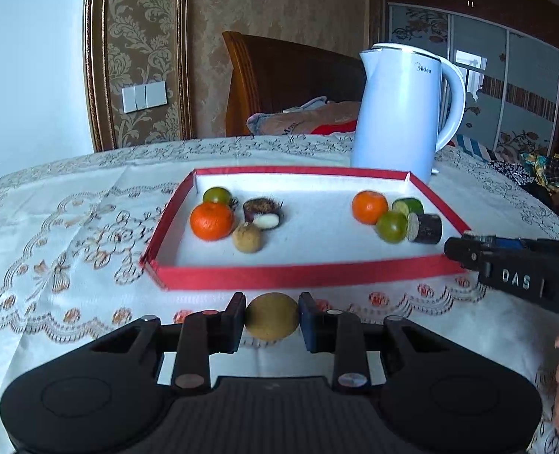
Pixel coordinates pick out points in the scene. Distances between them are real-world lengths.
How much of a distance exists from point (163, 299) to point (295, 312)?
0.414ft

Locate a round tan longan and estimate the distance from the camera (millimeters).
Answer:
[271,322], 134 millimeters

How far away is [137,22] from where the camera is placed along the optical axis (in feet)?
2.173

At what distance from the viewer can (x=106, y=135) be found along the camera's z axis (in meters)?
0.754

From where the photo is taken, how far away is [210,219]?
26.4 centimetres

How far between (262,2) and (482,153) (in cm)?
168.2

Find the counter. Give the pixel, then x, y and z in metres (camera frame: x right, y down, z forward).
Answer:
(52, 253), at (-0.266, 0.030, 0.244)

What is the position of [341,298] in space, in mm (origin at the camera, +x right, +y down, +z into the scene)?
(52, 59, 222)

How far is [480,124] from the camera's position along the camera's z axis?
2.599m

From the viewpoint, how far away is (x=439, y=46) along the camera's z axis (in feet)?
8.124

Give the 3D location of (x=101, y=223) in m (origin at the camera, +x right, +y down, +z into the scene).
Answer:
(-0.226, -0.006, 0.301)

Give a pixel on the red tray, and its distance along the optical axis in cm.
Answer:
[303, 273], 21.4 cm

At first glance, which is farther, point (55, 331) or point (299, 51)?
point (299, 51)

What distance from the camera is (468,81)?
8.159 feet

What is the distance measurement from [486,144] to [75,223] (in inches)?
150.74

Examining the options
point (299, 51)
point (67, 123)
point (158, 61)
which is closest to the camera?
point (67, 123)

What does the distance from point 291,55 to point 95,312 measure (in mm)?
1555

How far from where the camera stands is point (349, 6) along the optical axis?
1.787m

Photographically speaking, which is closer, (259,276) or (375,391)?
(375,391)

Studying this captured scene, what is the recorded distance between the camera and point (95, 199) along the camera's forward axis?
1.172ft
